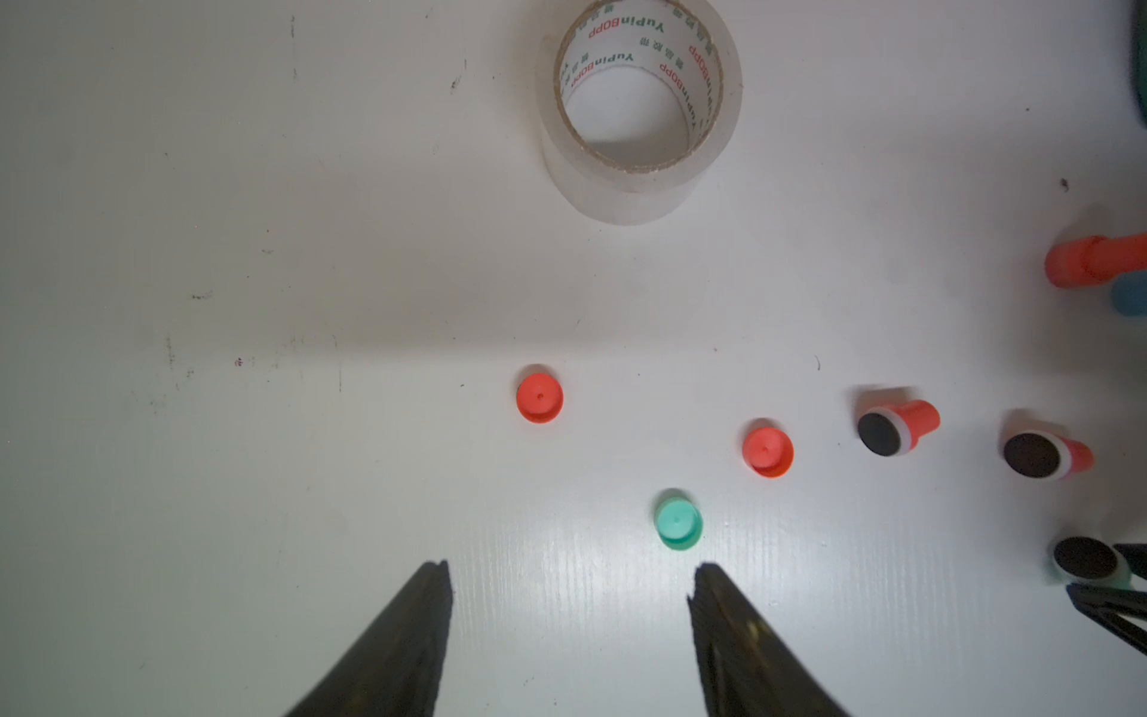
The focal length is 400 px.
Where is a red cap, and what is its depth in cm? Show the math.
Position in the image: (539, 392)
Opposite edges: (517, 398), (563, 398)
Size in pixels = 563 − 517 = 46 px
Actual size ≈ 2.6 cm
Distance from the camera = focal length × actual size ÷ size in pixels = 400 × 2.6 ÷ 46 = 22.6 cm
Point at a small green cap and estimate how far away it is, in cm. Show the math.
Position in the image: (678, 516)
Opposite edges: (658, 533), (699, 513)
Size in pixels = √((699 − 658)² + (533 − 513)²) = 46 px
Actual size ≈ 2.6 cm
Distance from the camera = focal length × actual size ÷ size in pixels = 400 × 2.6 ÷ 46 = 22.6 cm
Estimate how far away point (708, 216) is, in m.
0.233
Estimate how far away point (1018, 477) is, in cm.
23.6
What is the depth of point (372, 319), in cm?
22.9
